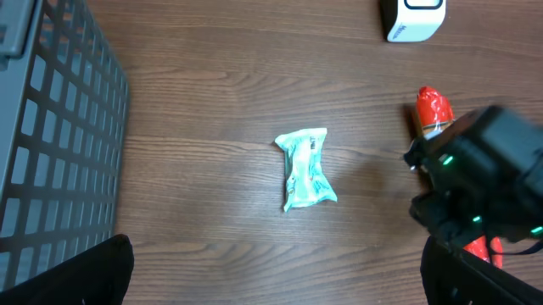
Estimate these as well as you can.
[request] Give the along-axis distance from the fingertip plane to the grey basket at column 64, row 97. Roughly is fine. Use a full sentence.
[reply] Only counting the approach direction, the grey basket is forward of the fingertip plane by 18 cm.
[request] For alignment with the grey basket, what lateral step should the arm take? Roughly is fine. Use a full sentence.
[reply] Seen from the wrist camera, the grey basket is offset from the fingertips by 20 cm left.
